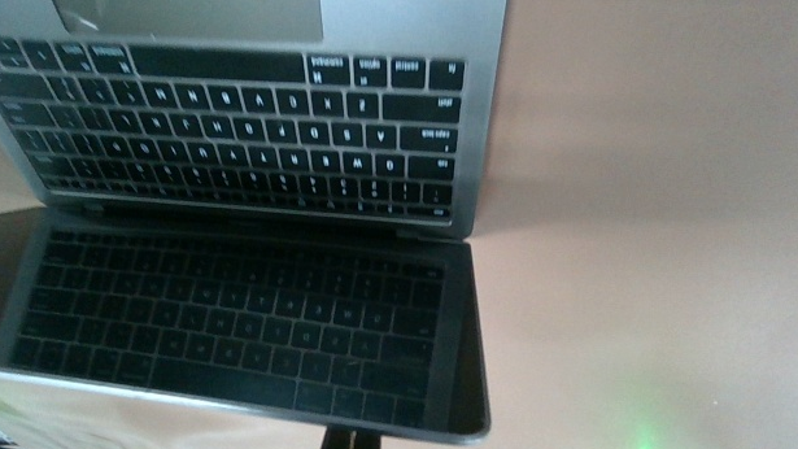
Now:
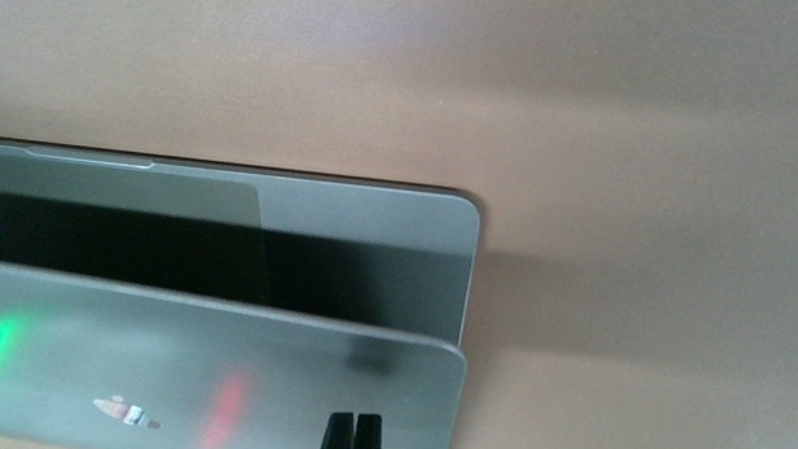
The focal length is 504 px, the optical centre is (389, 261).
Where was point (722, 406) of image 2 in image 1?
[754, 62]
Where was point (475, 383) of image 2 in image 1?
[517, 68]
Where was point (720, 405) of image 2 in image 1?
[753, 61]
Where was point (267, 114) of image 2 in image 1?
out of view
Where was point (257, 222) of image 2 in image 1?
out of view
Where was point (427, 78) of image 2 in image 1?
out of view
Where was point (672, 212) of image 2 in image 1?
out of view
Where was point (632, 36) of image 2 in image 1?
out of view
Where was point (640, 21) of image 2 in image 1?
out of view
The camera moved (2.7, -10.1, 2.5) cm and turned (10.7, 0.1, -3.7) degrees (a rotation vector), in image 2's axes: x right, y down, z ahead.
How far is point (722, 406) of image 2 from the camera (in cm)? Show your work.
Same point in image 1: (754, 62)
Lens distortion: small
Without the rotation = (754, 62) rotated by (-10.7, -0.1, 3.7) degrees = (743, 187)
Parallax in y = 187 - 406 = -219 px
Pixels from centre = 187 - 261 = -74 px
Depth = (focal length * move down - pixels from centre * move ahead) / parallax = (504 * (-10.1) - (-74) * 2.5) / (-219) = (-5090.4 - (-185)) / (-219) = -4905.4 / (-219) = 22.4 cm
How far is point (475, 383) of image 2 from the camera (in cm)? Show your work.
Same point in image 1: (517, 68)
Lens distortion: small
Without the rotation = (517, 68) rotated by (-10.7, -0.1, 3.7) degrees = (518, 178)
Parallax in y = 178 - 383 = -205 px
Pixels from centre = 178 - 261 = -83 px
Depth = (focal length * move down - pixels from centre * move ahead) / parallax = (504 * (-10.1) - (-83) * 2.5) / (-205) = (-5090.4 - (-207.5)) / (-205) = -4882.9 / (-205) = 23.8 cm
